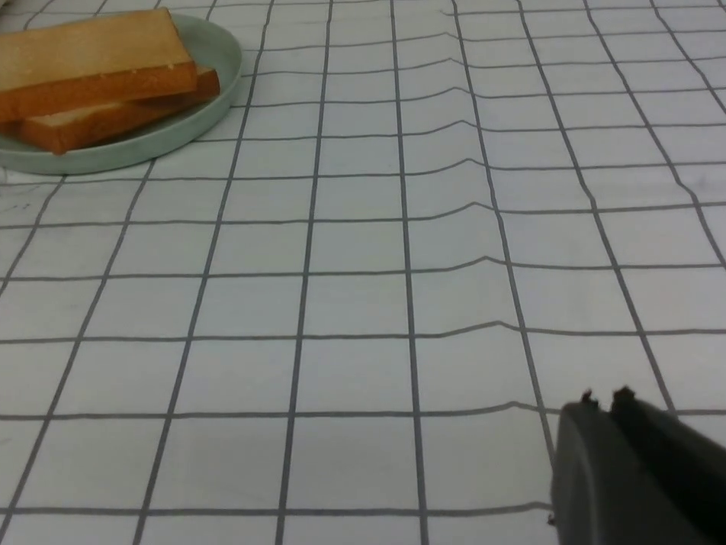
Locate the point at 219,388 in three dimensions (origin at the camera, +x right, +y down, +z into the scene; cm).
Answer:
(-5.7, 4.6, 27.3)

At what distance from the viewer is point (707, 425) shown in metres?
0.25

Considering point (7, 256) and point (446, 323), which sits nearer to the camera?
point (446, 323)

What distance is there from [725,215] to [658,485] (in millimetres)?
290

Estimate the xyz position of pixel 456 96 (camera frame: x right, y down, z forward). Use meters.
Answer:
(0.057, -0.108, 0.430)

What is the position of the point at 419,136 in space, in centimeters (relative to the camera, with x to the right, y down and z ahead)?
(3.3, -7.8, 40.2)

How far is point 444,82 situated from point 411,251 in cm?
16.2

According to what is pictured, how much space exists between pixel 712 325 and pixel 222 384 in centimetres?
19.9

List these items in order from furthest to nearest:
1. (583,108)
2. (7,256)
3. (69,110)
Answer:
1. (583,108)
2. (69,110)
3. (7,256)

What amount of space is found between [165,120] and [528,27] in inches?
10.28

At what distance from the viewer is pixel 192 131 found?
399 mm

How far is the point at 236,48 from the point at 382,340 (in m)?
0.26

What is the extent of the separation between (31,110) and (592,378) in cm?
31.2

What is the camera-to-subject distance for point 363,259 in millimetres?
326

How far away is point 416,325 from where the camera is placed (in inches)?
11.57

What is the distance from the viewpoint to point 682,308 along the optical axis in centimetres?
29.5

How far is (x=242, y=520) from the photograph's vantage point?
0.761 ft

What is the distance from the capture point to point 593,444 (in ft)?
0.31

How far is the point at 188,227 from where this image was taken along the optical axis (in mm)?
349

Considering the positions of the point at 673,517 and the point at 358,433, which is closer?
the point at 673,517

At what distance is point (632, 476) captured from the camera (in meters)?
0.09

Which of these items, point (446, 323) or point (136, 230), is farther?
point (136, 230)

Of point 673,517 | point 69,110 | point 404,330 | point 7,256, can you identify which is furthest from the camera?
point 69,110
